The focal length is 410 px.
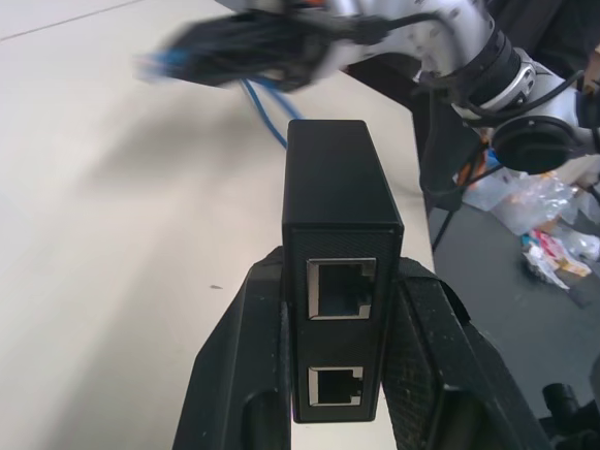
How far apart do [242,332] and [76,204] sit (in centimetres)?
21.4

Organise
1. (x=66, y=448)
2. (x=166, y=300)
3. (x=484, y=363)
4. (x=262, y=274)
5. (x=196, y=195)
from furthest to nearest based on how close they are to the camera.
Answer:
1. (x=196, y=195)
2. (x=166, y=300)
3. (x=66, y=448)
4. (x=262, y=274)
5. (x=484, y=363)

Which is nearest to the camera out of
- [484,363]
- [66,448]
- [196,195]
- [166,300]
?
[484,363]

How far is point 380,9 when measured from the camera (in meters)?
0.267

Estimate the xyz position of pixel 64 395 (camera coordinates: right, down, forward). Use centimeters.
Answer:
(-10.0, 7.3, 16.9)

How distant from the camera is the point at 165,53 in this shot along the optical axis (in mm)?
226

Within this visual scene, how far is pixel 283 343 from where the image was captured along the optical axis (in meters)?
0.065

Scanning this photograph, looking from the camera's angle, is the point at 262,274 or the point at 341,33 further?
the point at 341,33

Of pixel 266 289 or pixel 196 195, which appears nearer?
pixel 266 289

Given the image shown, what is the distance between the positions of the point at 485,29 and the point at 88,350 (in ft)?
1.078

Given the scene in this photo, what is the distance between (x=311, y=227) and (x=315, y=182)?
0.054 ft

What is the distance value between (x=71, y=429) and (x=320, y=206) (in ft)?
0.517

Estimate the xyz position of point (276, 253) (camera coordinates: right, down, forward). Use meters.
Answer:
(-0.005, 0.007, 0.094)

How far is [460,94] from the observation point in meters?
0.329

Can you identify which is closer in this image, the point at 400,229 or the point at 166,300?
the point at 400,229

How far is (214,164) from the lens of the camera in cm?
32.5

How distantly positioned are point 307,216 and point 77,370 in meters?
0.161

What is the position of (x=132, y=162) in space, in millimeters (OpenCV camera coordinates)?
(-118, -44, 285)

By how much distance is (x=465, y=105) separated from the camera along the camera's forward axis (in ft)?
1.100

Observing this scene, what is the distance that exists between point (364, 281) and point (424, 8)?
0.876 feet

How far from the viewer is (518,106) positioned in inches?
12.66

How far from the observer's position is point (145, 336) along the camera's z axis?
0.665ft

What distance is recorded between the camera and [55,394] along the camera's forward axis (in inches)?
6.61
